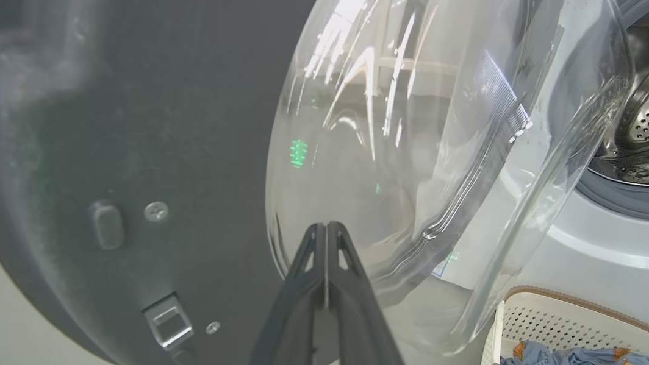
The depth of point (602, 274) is 43.6 cm.
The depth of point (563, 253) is 44.4 cm.
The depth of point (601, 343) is 46.6 cm.
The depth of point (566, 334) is 49.2 cm.
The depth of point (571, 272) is 45.6 cm.
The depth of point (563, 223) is 43.4 cm.
